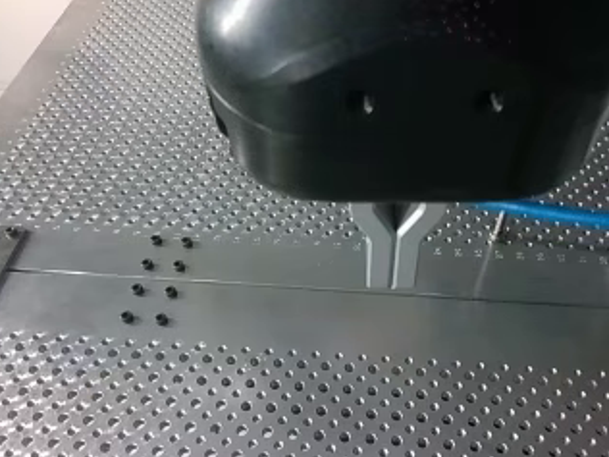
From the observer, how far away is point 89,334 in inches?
20.51

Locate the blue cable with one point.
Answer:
(608, 220)

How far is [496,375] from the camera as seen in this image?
0.477 meters

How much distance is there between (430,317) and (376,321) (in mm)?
49

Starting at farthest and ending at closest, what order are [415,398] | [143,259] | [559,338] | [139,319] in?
[143,259], [139,319], [559,338], [415,398]

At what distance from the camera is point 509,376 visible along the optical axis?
474mm

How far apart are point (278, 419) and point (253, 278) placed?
0.143m

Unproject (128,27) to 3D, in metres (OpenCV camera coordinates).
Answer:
(-0.248, -0.283, 0.862)

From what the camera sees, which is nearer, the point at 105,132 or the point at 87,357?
the point at 87,357

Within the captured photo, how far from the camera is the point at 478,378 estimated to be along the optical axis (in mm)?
475

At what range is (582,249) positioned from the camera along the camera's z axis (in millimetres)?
563

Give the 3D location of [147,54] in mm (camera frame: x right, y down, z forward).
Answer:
(-210, -232, 815)

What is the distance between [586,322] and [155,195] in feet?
1.461

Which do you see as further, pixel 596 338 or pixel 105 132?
pixel 105 132

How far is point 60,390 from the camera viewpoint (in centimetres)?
48.6

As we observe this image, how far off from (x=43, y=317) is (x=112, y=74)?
0.374m

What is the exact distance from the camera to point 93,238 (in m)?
0.596

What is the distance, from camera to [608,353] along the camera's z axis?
1.591 ft
